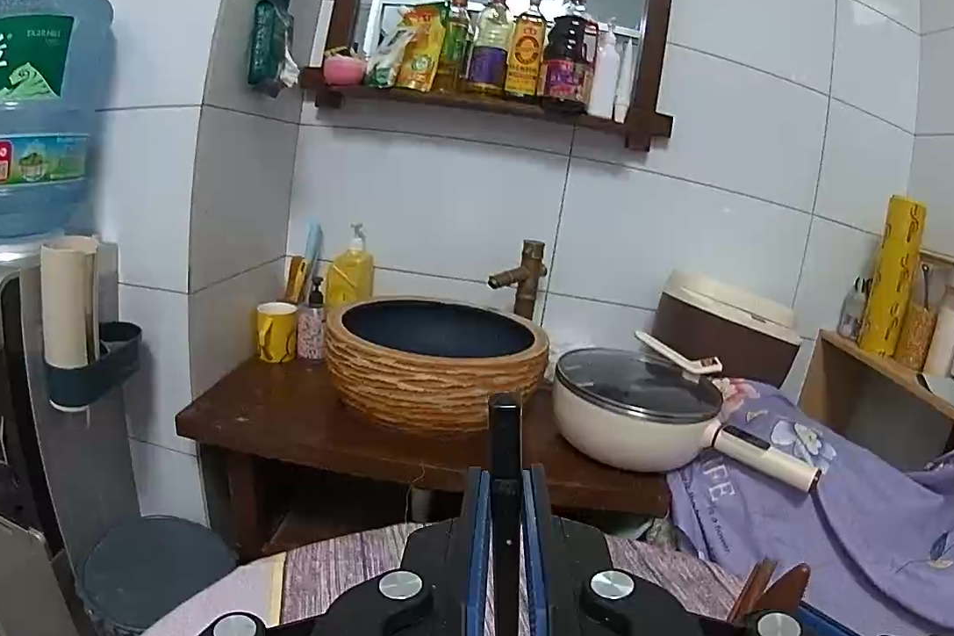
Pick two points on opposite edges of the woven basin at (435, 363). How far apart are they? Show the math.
Real size: about 33.8 cm
Edges: (324, 349), (536, 386)
Apparent size = sqrt((536 - 324)^2 + (386 - 349)^2) = 215 px
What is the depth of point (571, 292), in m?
1.162
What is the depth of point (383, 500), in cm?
104.2
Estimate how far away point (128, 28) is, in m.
0.614
